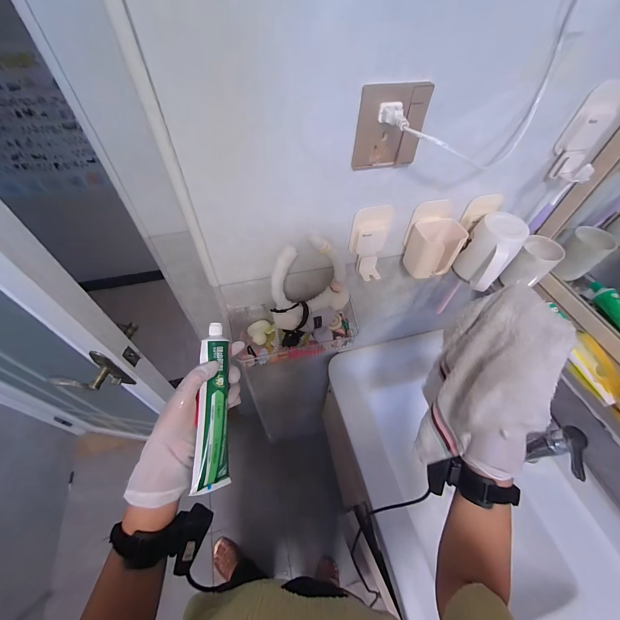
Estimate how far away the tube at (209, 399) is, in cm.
37.0
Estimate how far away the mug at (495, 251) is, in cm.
49.2
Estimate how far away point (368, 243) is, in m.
0.45
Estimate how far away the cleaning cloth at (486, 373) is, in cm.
34.3
